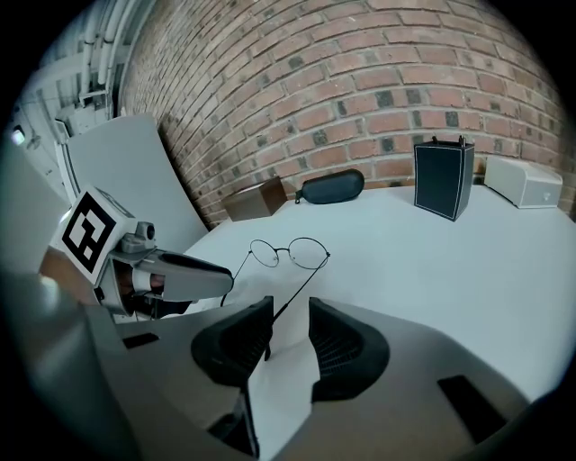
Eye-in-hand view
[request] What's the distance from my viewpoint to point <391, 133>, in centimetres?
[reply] 25.4 centimetres
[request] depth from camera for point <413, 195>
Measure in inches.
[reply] 9.7 inches
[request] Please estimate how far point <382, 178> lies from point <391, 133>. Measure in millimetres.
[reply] 125 millimetres
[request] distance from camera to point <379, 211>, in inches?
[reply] 9.7 inches
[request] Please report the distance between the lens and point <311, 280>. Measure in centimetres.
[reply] 17.7 centimetres
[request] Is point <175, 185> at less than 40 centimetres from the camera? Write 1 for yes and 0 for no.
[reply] 0
